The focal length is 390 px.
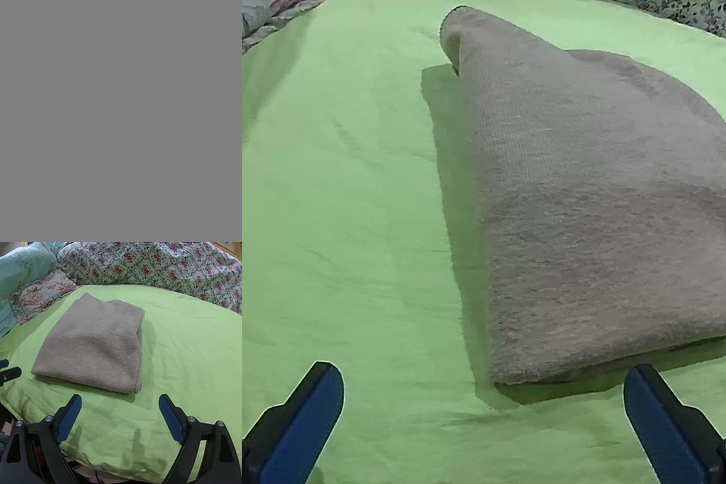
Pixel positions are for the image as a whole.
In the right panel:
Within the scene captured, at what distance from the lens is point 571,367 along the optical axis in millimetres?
164

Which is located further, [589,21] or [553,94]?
[589,21]

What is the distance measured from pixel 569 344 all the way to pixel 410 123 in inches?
9.04

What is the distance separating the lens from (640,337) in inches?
6.71

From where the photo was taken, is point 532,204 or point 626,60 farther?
point 626,60

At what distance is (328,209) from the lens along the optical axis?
24.5cm

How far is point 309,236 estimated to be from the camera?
22.9cm

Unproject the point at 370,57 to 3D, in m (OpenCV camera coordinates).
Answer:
(-0.124, -0.204, 0.384)

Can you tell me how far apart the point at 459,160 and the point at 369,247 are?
3.98 inches

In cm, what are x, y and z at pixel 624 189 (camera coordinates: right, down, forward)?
(7.6, -2.9, 20.0)

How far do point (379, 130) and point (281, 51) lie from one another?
9.02 inches

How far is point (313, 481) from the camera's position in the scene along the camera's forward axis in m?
0.14

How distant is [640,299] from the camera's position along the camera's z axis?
178 millimetres

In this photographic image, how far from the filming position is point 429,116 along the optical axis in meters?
0.32

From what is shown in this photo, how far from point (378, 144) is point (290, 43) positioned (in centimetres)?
25.6

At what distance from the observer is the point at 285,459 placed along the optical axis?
0.226ft

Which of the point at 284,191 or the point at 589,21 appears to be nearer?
the point at 284,191
